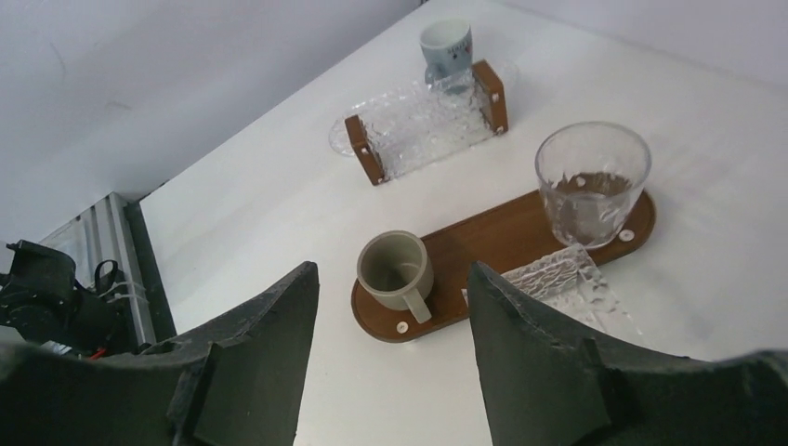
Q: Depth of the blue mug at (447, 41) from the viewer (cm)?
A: roughly 52.8 centimetres
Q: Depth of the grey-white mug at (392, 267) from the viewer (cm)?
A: roughly 40.0 centimetres
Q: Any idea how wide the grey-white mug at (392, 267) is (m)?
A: roughly 0.072 metres
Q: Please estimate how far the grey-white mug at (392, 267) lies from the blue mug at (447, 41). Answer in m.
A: roughly 0.320 metres
